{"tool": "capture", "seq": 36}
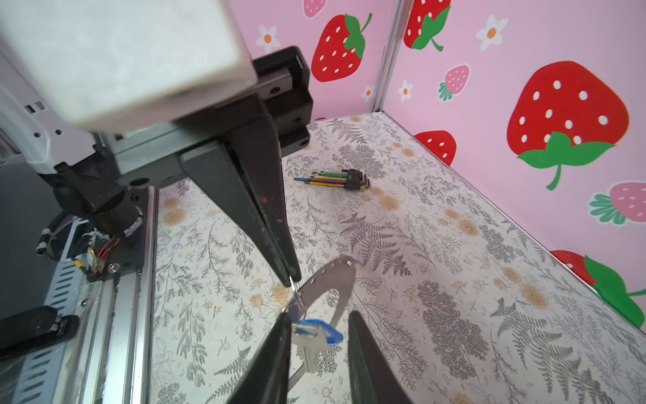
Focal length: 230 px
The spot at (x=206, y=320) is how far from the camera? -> around 331 mm
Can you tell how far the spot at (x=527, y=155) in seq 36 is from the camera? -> around 494 mm
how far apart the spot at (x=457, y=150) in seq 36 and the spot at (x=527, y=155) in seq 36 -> around 162 mm
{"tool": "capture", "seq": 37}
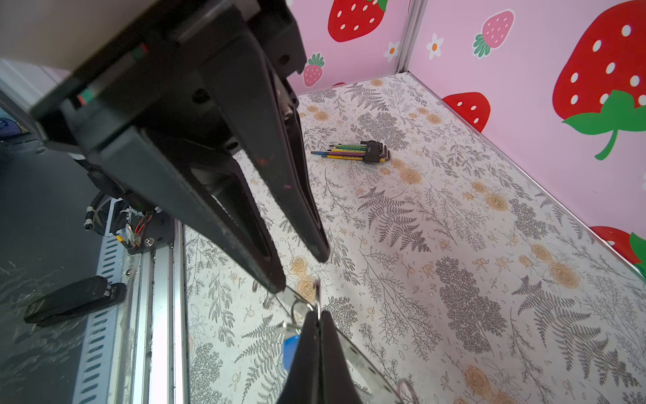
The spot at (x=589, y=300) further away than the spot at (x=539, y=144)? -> nope
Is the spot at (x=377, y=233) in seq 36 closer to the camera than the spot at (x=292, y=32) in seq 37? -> nope
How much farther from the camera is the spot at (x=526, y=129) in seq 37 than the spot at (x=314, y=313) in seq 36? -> 159 mm
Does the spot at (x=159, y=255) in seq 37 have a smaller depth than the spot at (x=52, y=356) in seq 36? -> nope
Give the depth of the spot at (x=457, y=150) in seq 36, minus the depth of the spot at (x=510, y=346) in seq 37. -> 316 mm
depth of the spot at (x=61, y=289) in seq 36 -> around 340 mm
